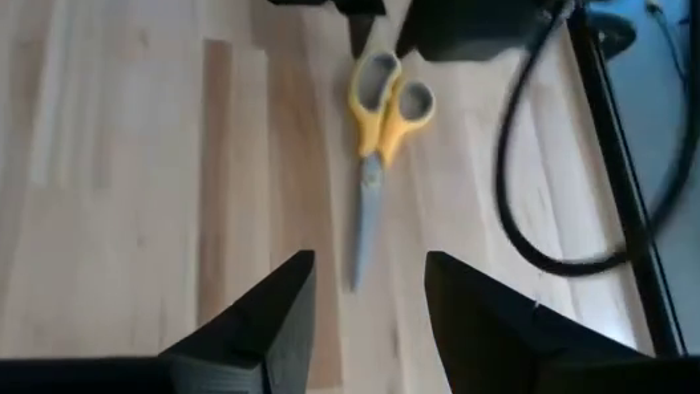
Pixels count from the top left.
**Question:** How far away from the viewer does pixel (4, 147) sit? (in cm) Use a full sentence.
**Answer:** Pixel (4, 147) has a depth from the camera of 21.7 centimetres.

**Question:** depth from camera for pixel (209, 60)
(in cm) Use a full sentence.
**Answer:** Looking through the camera, pixel (209, 60) is about 28.6 centimetres away.

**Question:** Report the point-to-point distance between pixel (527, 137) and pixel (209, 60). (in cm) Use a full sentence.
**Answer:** Pixel (209, 60) lies at a distance from pixel (527, 137) of about 29.7 centimetres.

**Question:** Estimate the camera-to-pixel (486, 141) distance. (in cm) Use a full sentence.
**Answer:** Pixel (486, 141) has a depth from the camera of 38.9 centimetres.

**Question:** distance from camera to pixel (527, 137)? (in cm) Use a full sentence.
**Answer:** Relative to the camera, pixel (527, 137) sits at a depth of 41.7 centimetres.

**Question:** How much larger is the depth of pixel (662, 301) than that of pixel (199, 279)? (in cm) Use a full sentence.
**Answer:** Behind pixel (199, 279), at a greater camera distance, sits pixel (662, 301), by 18.1 centimetres.

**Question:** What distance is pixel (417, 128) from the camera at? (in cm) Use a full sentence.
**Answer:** Pixel (417, 128) sits 35.3 centimetres from the camera.

